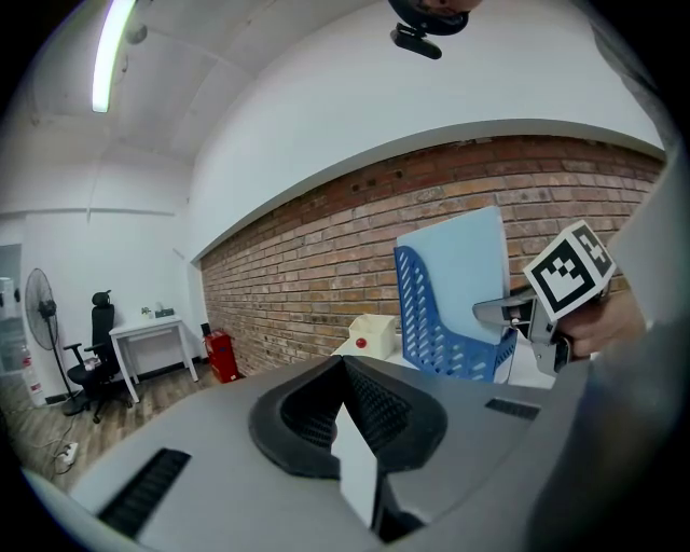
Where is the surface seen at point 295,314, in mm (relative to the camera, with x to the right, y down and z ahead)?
(-279, 220, 904)

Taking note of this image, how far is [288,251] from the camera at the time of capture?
2.938 feet

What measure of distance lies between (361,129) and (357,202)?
0.29 metres

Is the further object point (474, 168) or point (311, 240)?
point (311, 240)

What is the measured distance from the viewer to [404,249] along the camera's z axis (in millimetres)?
392

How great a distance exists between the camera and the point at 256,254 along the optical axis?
1065mm

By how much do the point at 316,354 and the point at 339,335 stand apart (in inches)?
8.44

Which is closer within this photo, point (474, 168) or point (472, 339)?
point (472, 339)

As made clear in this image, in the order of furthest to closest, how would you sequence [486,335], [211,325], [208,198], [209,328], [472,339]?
1. [211,325]
2. [209,328]
3. [208,198]
4. [472,339]
5. [486,335]

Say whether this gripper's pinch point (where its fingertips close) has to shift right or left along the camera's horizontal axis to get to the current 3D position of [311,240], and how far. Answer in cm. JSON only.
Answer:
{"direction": "left", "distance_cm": 17.7}

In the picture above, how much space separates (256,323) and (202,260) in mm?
1494

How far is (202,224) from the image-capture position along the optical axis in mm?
1324

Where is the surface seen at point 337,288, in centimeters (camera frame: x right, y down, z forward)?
(-3.0, 5.7, 75.1)

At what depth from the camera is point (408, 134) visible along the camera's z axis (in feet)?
1.35

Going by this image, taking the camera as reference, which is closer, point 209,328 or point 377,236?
point 377,236

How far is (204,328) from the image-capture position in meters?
1.41

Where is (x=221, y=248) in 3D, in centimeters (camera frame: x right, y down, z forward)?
(-121.9, -27.5, 138.5)

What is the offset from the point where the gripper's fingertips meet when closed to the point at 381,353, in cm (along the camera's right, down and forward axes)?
(9.5, 16.3, 31.6)

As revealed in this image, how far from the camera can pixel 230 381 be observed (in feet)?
4.48

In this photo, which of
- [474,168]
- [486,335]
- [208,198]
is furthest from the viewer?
[208,198]

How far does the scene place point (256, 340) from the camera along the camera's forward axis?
1.17 meters

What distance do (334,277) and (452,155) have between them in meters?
0.71

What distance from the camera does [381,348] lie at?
0.43 metres

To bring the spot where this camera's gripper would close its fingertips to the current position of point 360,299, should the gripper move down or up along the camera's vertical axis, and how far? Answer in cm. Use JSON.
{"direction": "down", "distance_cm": 4.7}

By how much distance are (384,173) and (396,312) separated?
573mm

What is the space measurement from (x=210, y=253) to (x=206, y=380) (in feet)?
4.86

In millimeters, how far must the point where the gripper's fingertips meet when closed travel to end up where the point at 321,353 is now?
825
